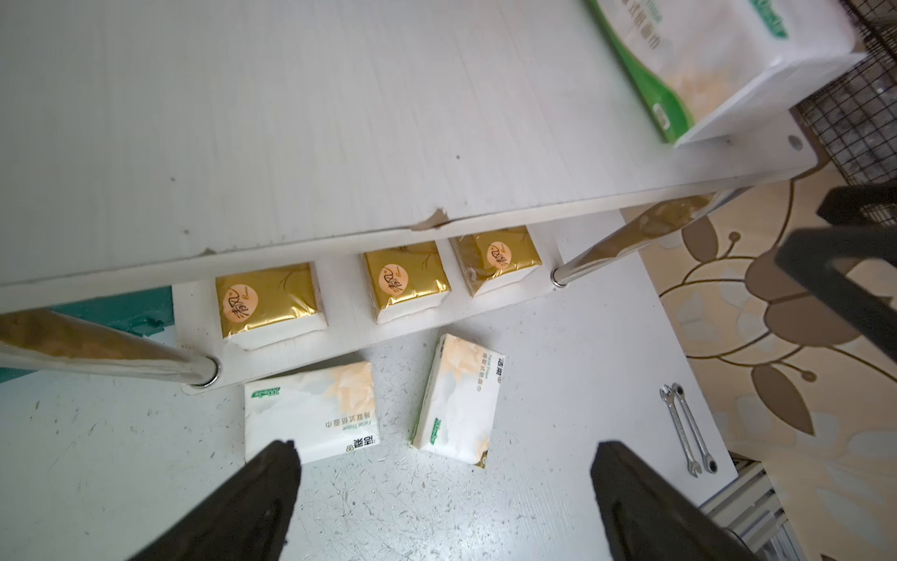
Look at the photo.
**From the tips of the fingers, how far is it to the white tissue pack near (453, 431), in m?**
0.304 metres

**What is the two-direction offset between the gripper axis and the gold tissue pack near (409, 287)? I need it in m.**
left 0.039 metres, down 0.065 metres

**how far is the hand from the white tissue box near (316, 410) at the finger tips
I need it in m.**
0.293 metres

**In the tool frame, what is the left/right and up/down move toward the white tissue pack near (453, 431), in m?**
right 0.008 metres, down 0.232 metres

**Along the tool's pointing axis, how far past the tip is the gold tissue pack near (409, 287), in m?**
0.223 metres

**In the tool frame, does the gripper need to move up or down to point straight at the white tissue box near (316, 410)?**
down

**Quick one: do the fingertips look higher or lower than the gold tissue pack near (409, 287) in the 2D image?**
lower

